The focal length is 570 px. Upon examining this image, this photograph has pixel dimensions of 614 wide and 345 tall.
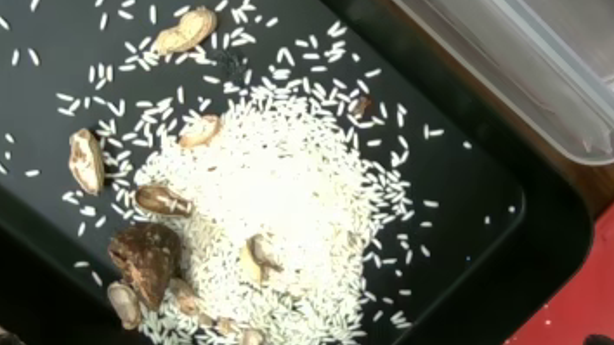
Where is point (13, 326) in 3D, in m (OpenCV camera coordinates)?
(-0.117, 0.061, 0.223)

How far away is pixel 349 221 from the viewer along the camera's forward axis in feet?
0.807

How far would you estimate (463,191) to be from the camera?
24.6cm

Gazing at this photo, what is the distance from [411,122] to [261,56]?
0.226ft

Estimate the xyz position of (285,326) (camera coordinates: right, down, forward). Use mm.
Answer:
(-10, 71, 260)

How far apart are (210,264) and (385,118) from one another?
0.327 feet

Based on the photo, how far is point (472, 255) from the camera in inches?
9.95

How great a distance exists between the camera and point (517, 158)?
0.762 feet

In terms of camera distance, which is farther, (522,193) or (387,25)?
(522,193)

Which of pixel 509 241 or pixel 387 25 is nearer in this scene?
pixel 387 25

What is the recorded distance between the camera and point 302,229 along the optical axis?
0.245 m

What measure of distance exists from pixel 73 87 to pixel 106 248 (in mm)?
72

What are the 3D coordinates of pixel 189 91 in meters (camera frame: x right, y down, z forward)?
(-0.049, -0.034, 0.235)

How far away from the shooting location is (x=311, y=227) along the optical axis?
0.245 m

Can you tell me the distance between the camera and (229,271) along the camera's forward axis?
9.88 inches

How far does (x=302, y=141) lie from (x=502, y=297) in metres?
0.106

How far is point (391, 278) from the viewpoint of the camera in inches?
10.05

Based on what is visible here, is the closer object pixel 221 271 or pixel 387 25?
pixel 387 25

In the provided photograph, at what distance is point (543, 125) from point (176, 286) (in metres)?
0.174

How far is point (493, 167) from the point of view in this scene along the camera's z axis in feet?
0.797

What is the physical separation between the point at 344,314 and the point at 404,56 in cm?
11.9
